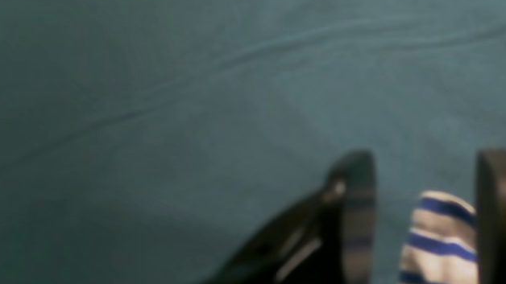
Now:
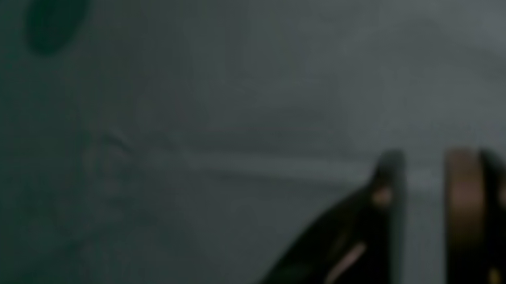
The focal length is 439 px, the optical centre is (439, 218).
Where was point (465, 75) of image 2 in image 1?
[143, 254]
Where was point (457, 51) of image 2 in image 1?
[133, 234]
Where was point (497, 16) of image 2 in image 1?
[162, 192]
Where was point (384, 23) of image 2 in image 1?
[65, 228]
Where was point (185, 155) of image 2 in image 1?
out of view
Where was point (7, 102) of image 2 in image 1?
out of view
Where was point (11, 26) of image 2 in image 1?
out of view
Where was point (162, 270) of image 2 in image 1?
out of view
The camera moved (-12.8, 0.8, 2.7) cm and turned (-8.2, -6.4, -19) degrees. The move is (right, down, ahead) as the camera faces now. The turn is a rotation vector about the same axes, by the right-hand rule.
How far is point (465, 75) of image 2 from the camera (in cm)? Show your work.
Match in image 1: (143, 254)
Lens distortion: small
Corrected for the turn = (143, 254) rotated by (8.2, 6.4, 19) degrees = (220, 106)
Shift in x = 220 - 465 = -245 px
Pixels from centre = 220 - 439 = -219 px
Depth = (focal length · move right - pixels from centre · move ahead) / shift = (439 · (-12.8) - (-219) · 2.7) / (-245) = (-5619.2 - (-591.3)) / (-245) = -5027.9 / (-245) = 20.5 cm
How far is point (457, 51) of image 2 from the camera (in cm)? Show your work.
Match in image 1: (133, 234)
Lens distortion: small
Corrected for the turn = (133, 234) rotated by (8.2, 6.4, 19) degrees = (216, 85)
Shift in x = 216 - 457 = -241 px
Pixels from centre = 216 - 439 = -223 px
Depth = (focal length · move right - pixels from centre · move ahead) / shift = (439 · (-12.8) - (-223) · 2.7) / (-241) = (-5619.2 - (-602.1)) / (-241) = -5017.1 / (-241) = 20.8 cm
